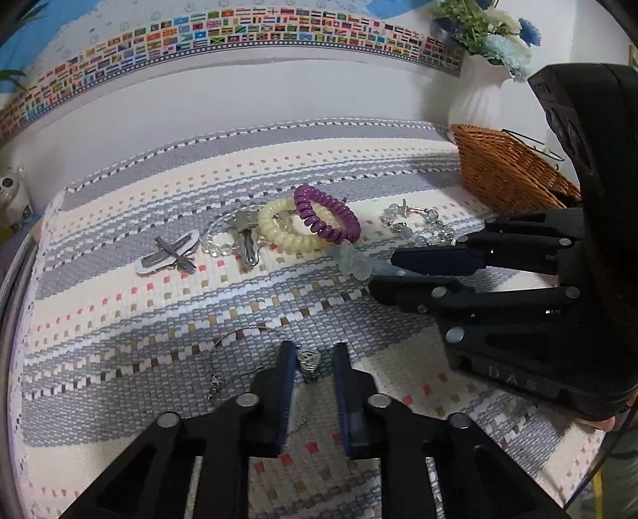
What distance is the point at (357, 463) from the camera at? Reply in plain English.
The distance from the camera to the point at (357, 463) comes out to 9.1 centimeters.
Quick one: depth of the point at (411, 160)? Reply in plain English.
Relative to the camera, the point at (411, 160) sits at a depth of 30.0 centimeters.
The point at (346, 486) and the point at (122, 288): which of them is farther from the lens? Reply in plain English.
In this photo, of the point at (346, 486) and the point at (122, 288), the more distant one is the point at (122, 288).
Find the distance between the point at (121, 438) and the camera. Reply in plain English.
The estimated depth of the point at (121, 438) from the camera is 8.1 centimeters.
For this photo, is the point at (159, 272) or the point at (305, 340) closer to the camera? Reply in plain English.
The point at (159, 272) and the point at (305, 340) differ in depth, and the closer of them is the point at (305, 340).
